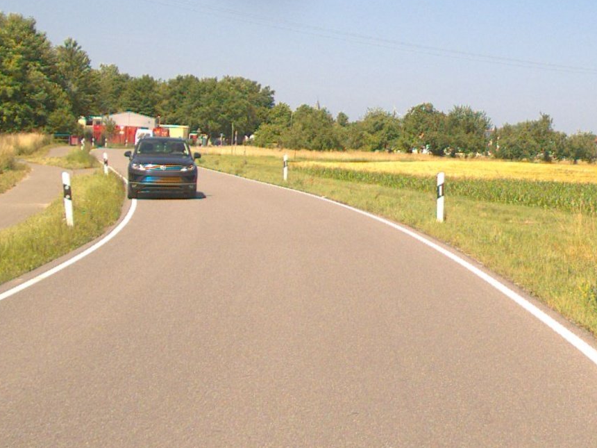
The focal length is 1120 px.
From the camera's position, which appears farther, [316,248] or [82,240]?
[82,240]

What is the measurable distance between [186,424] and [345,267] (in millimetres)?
8304

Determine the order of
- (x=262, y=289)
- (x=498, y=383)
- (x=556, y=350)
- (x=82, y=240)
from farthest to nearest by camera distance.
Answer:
(x=82, y=240), (x=262, y=289), (x=556, y=350), (x=498, y=383)

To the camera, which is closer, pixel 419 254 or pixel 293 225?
pixel 419 254

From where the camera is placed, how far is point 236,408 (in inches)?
268

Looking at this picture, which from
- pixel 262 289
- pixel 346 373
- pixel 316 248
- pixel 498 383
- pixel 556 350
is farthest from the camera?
pixel 316 248

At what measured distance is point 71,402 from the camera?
23.5 feet

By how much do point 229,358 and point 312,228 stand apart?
1319 cm

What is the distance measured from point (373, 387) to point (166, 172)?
26.7 meters

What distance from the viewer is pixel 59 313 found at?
11.1m

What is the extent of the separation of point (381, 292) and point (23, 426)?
240 inches

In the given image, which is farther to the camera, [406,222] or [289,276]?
[406,222]

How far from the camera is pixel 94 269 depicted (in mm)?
14990

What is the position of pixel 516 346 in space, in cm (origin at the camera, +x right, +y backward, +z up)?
(168, -859, -91)

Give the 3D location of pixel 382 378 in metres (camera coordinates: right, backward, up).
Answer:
(0.57, -7.59, -0.98)

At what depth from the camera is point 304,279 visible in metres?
13.4

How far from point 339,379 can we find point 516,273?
6659 millimetres

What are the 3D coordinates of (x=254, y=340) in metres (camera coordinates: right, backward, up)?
(-0.34, -9.14, -0.88)

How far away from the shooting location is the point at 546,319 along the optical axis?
9915 mm

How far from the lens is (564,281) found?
12.3 m

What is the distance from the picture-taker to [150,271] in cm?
1455

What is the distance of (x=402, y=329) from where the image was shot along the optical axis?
9.56m

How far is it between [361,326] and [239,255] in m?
6.99
